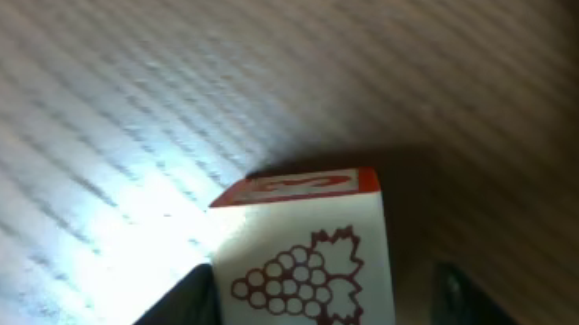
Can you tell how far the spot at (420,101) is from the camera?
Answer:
4.3 in
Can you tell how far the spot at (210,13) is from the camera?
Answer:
4.4 in
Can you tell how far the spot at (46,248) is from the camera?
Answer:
4.9 in
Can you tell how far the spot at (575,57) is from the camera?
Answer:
4.1 in
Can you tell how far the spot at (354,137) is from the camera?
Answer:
4.4 in
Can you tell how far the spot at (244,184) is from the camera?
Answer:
4.3 in
